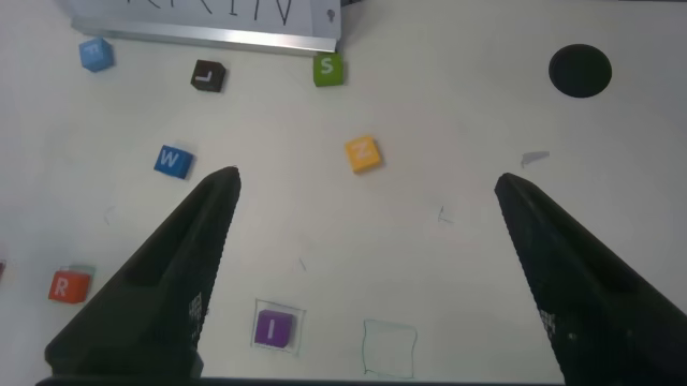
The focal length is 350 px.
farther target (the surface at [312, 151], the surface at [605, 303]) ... the surface at [312, 151]
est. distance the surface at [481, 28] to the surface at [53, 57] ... 51.3 centimetres
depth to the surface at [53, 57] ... 43.0 centimetres
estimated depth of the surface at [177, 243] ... 8.7 centimetres
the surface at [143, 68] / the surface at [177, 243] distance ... 41.3 centimetres
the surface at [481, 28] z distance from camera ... 37.0 centimetres
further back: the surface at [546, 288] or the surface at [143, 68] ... the surface at [143, 68]
